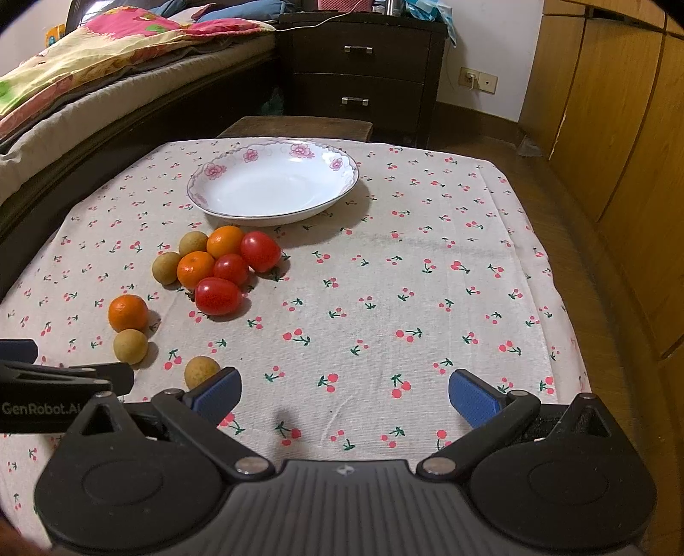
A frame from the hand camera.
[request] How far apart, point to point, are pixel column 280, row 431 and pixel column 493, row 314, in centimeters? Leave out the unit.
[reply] 18.9
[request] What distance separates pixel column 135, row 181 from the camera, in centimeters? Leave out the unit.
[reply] 37.9
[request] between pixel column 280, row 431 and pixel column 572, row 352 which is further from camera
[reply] pixel column 572, row 352
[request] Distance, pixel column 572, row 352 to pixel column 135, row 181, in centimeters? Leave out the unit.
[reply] 57.7
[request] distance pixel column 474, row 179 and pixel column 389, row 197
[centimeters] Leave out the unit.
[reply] 14.5
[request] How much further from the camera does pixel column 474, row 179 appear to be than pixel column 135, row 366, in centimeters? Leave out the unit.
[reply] 20.0
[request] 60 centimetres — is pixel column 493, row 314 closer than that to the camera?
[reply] yes
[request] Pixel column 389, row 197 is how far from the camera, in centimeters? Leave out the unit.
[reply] 35.6
